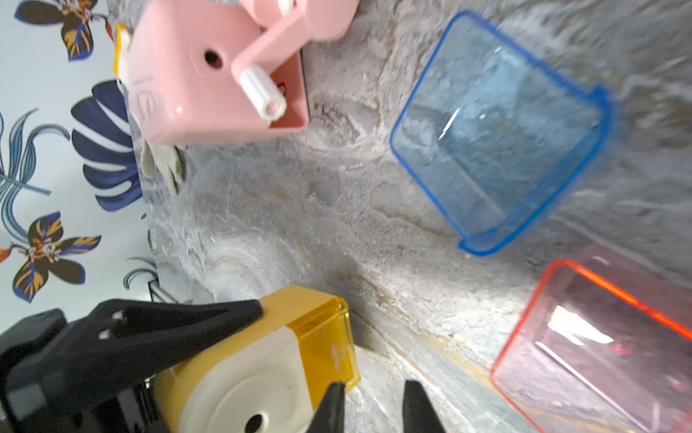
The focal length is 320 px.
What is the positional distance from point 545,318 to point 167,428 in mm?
171

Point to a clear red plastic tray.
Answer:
[654, 384]

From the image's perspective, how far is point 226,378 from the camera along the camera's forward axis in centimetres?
13.2

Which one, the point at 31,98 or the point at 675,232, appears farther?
the point at 31,98

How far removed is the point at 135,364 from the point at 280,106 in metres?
0.110

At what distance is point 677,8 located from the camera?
0.250 feet

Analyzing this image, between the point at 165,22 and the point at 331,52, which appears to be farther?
the point at 331,52

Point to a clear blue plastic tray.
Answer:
(499, 130)

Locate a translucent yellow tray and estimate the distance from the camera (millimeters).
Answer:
[333,350], 167 millimeters

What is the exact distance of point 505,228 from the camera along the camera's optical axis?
12.1cm

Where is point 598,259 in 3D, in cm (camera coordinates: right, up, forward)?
(8.4, -1.3, 9.8)

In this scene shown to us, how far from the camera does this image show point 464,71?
0.123 m

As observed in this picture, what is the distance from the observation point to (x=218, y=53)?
0.152 meters

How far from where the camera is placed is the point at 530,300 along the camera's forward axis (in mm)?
117

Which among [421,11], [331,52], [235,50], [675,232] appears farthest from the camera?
[331,52]

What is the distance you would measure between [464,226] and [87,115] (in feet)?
2.137

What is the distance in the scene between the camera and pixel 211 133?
0.560 feet

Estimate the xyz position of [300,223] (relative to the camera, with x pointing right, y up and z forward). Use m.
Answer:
(-0.031, -0.004, 0.229)

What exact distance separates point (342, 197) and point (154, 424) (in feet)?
0.456

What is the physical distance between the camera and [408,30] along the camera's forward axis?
0.139 meters
